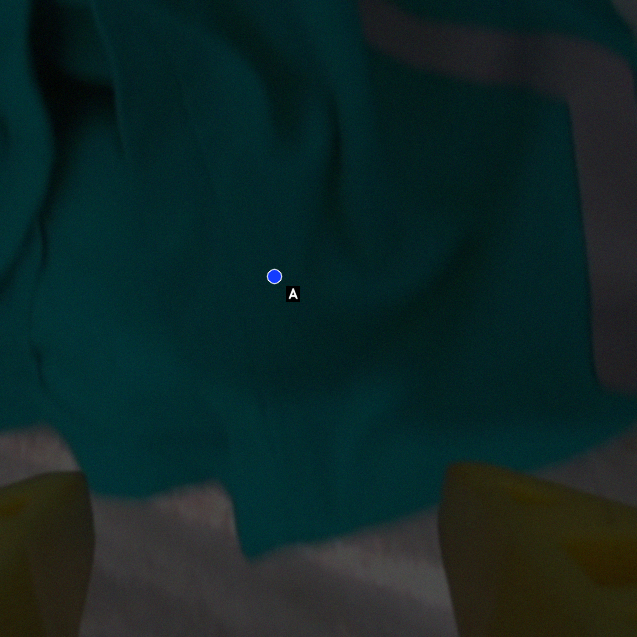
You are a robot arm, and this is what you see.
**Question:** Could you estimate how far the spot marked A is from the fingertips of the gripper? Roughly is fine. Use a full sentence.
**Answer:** The gap between the jaw tips and the spot marked A is about 6 cm.

